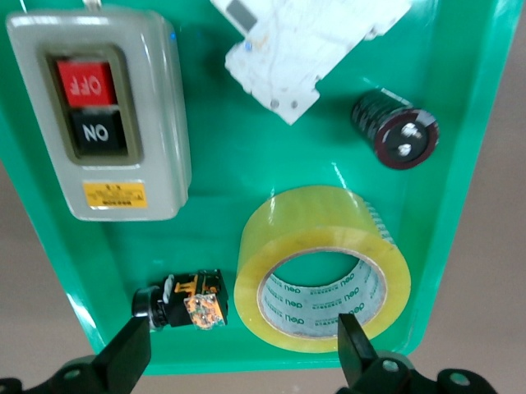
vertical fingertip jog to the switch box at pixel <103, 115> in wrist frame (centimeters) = 10.1 up
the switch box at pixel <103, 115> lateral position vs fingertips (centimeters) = 6.1 to the left
